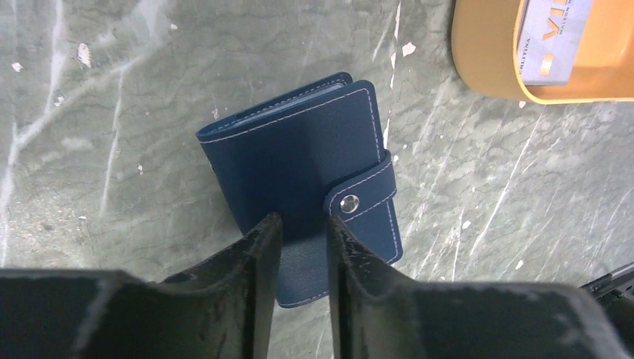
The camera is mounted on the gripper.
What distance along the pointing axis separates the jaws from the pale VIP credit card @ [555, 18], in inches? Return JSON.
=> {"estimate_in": 3.9}
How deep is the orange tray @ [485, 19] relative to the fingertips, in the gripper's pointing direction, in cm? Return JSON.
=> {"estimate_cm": 7.3}
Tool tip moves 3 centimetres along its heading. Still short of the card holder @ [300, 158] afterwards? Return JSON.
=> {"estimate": false}
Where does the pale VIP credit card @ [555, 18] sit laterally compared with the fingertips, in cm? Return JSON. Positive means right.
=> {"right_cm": 13.5}
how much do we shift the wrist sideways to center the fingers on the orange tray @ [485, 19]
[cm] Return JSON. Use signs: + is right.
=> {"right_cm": 8.4}
